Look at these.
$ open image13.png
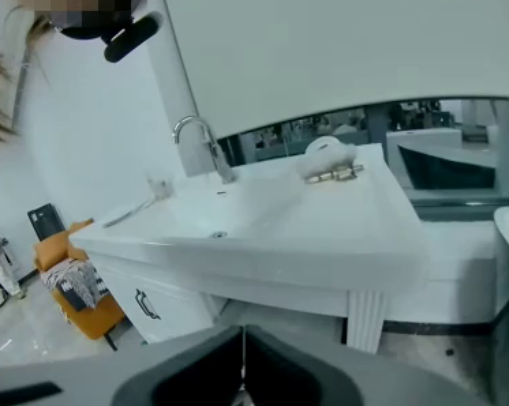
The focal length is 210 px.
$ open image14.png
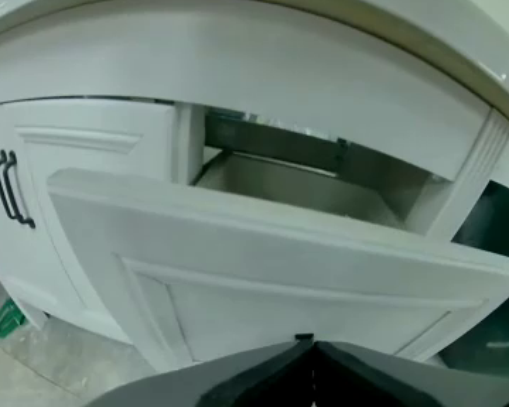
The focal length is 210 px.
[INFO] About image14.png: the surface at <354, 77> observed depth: 152 mm
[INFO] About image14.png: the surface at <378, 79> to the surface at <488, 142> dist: 142 mm
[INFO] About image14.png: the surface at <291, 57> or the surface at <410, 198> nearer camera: the surface at <291, 57>
